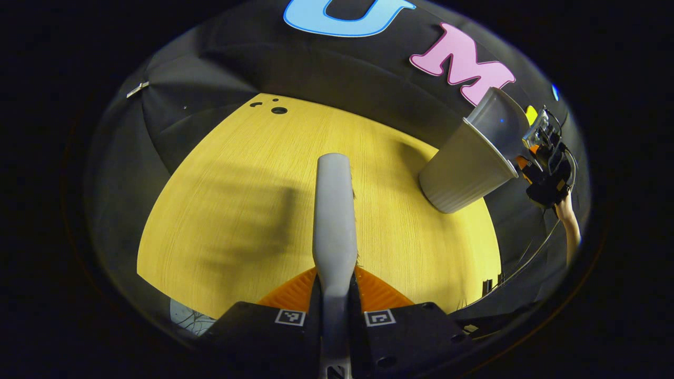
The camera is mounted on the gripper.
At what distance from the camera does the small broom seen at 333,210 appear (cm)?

Close to 13.6 centimeters.

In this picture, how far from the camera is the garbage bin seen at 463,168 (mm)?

About 307 millimeters.

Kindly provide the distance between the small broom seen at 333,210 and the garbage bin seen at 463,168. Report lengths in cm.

About 35.4 centimeters.

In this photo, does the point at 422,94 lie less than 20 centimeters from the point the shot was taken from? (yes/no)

No.

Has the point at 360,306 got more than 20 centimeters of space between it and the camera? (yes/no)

No.

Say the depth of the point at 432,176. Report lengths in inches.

Close to 16.0 inches.

